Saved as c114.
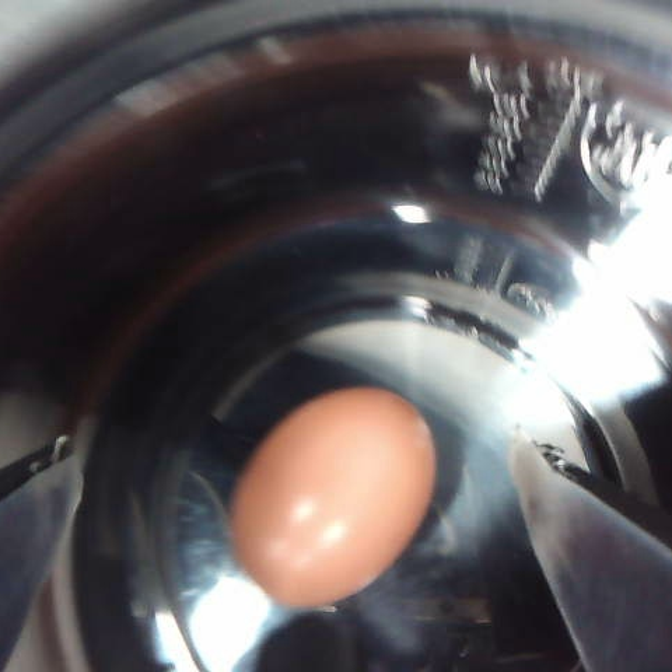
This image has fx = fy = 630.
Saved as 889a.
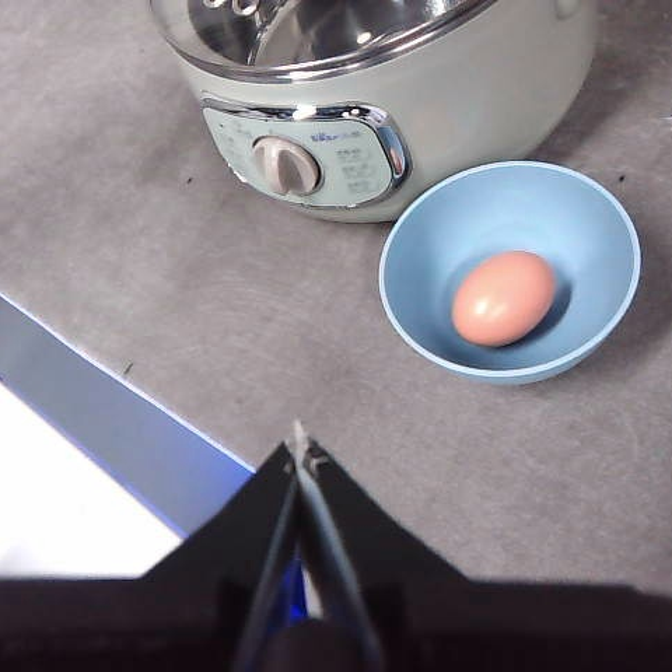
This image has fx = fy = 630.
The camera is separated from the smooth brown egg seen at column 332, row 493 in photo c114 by 14 centimeters.
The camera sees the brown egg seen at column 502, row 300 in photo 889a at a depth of 32 centimeters.
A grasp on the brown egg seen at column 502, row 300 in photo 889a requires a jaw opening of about 6 centimeters.
